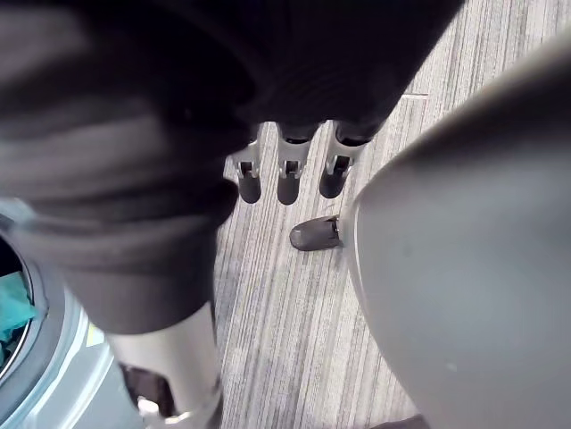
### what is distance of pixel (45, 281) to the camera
0.358 m, roughly.

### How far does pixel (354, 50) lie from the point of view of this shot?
0.061 m from the camera.

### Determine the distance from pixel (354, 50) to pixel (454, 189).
Looks like 0.053 m.

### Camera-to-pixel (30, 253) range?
It's 0.049 m away.

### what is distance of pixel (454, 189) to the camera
That's 0.085 m.

